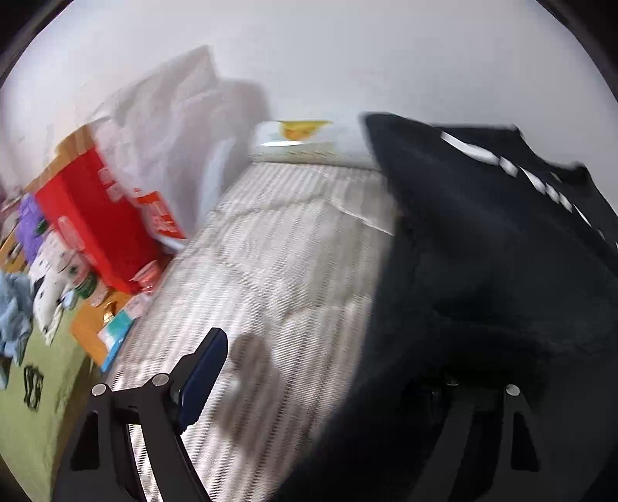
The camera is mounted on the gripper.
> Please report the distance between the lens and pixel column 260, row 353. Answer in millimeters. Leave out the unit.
123
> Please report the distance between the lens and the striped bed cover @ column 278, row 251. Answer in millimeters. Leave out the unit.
170
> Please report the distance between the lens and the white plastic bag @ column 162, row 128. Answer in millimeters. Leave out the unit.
212
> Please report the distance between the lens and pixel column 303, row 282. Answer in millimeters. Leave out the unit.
152
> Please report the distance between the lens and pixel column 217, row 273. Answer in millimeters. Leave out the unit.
161
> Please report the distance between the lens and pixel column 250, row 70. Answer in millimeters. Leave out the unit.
240
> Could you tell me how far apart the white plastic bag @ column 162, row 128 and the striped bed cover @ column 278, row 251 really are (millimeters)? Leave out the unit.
223
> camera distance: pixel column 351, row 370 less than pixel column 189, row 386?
No
